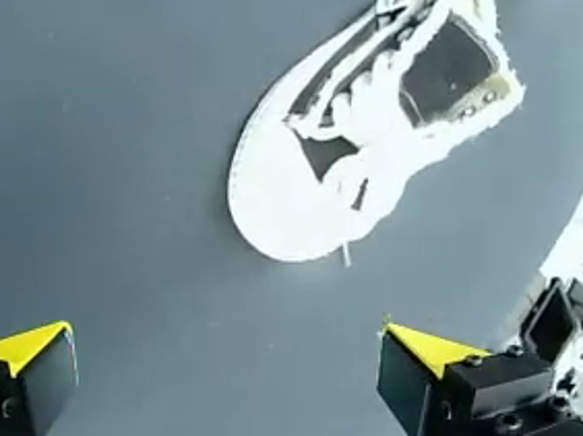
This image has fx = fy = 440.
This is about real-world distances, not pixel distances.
Pixel <480, 230> lies at a distance from pixel <352, 344> of about 6 inches.
The vector from pixel <114, 180> to pixel <550, 81> has a length of 17 inches.
Pixel <445, 366> is at a depth of 3 inches.
When pixel <550, 81> and pixel <352, 344> are compared by distance to the camera, the closer is pixel <352, 344>.
